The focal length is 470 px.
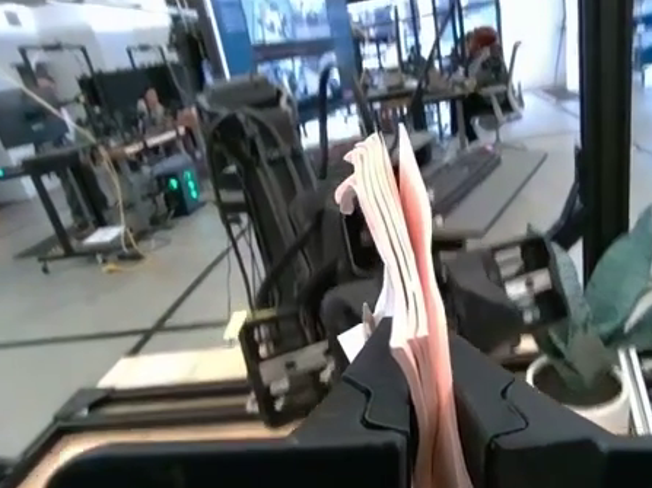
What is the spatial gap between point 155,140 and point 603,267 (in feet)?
16.17

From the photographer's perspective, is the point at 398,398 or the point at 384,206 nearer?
the point at 398,398

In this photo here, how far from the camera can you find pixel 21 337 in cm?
317.1

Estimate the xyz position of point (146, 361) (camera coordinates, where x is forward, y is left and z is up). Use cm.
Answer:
(81.4, 29.8, -19.8)

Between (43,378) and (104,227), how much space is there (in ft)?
7.10

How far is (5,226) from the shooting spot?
18.942ft

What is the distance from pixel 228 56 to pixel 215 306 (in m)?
2.14

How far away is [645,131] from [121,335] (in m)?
4.75

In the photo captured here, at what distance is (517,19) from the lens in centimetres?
430.3

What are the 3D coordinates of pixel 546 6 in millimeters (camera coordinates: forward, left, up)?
(4265, -2063, 2228)

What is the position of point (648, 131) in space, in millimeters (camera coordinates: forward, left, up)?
(4226, -3063, 1072)

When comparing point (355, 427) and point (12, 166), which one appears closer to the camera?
point (355, 427)

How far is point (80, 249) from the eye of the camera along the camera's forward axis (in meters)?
4.21

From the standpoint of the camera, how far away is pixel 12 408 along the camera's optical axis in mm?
2416

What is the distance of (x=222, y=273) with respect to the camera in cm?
345.7

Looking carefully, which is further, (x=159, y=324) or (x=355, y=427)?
(x=159, y=324)

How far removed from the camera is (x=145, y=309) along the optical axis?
10.405 feet

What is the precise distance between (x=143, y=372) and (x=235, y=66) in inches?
27.09

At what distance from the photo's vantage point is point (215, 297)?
311.4 centimetres

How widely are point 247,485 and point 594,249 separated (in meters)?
0.50

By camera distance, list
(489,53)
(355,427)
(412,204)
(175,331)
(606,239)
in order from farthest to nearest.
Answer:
1. (489,53)
2. (175,331)
3. (606,239)
4. (412,204)
5. (355,427)

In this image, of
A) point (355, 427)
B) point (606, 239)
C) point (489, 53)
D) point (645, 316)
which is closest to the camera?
point (355, 427)

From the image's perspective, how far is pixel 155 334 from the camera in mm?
2826
